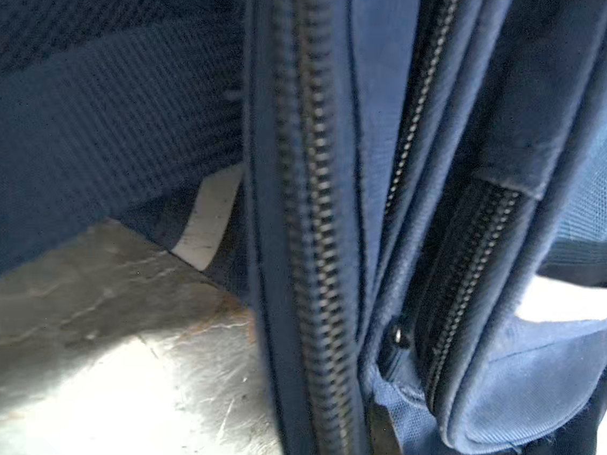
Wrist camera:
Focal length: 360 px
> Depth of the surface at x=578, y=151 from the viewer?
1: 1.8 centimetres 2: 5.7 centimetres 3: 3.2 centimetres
2
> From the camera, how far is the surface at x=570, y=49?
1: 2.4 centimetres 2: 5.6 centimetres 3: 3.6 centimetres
2
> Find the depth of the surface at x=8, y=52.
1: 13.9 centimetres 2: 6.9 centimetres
2
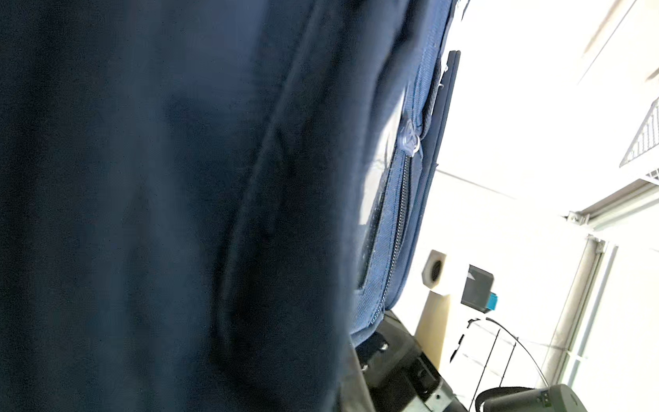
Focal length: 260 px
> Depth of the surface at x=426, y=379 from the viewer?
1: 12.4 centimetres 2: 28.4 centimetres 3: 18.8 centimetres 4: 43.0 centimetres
3
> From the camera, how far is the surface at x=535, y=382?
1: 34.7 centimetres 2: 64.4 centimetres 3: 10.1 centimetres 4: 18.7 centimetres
2
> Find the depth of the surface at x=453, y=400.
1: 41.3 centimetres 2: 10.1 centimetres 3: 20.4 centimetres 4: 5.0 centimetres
3
